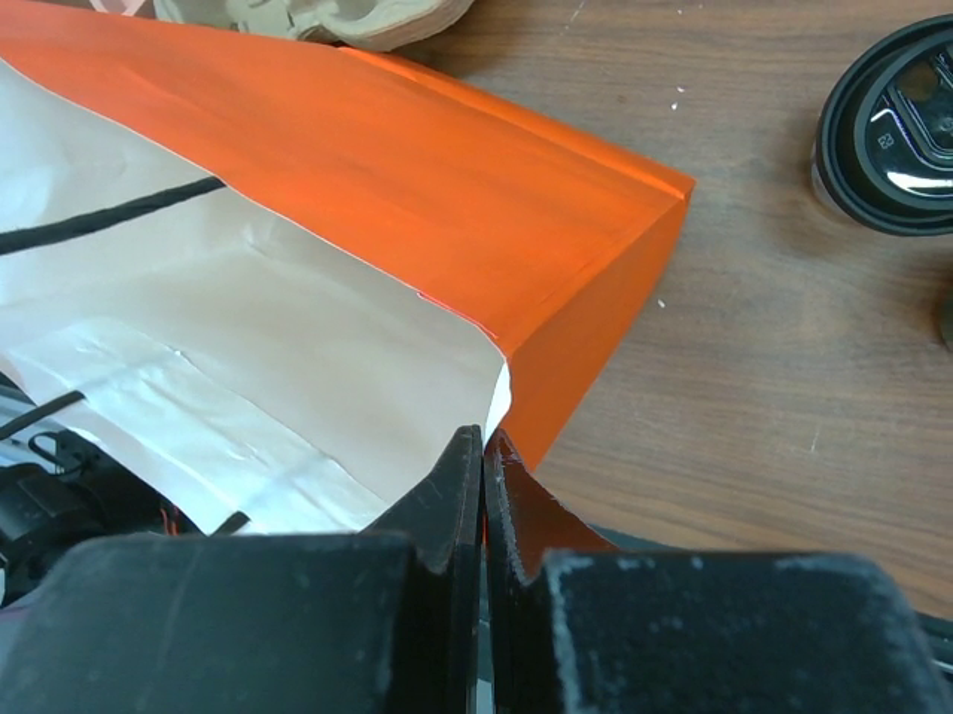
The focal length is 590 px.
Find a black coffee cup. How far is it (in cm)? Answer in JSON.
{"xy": [885, 130], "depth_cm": 24.1}
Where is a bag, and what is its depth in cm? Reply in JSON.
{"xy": [286, 281], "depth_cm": 31.0}
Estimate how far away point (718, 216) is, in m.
0.36
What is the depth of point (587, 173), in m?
0.26
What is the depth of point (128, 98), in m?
0.17
